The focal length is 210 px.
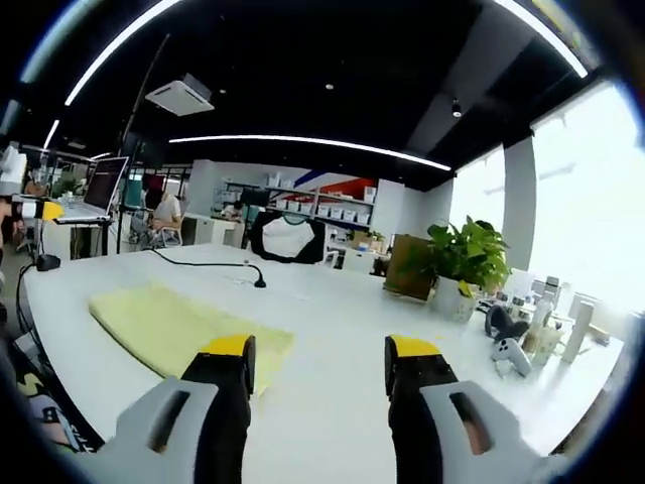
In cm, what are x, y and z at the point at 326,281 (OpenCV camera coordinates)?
(2.2, 16.9, 86.4)

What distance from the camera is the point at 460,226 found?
130.34 inches

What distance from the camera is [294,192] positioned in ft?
18.12

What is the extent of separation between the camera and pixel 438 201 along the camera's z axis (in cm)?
434.9

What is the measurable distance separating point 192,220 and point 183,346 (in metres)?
3.75

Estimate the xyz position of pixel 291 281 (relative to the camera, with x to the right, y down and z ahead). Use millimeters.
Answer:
(-106, 151, 767)

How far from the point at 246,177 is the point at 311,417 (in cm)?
628.4

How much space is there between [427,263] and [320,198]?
483.5cm

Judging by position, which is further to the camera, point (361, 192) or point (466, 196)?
point (361, 192)

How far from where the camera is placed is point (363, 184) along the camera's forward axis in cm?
538.5

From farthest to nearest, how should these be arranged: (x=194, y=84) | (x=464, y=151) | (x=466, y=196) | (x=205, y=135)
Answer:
(x=205, y=135)
(x=466, y=196)
(x=464, y=151)
(x=194, y=84)

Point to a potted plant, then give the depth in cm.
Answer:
(461,265), 59.1 cm

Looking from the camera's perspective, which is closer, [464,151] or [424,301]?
[424,301]

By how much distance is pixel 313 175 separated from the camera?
551.8 centimetres

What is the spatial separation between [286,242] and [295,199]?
4380 mm

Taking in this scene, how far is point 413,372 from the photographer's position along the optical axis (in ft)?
0.22

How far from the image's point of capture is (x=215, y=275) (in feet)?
2.06

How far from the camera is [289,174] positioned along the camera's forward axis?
5.60 meters
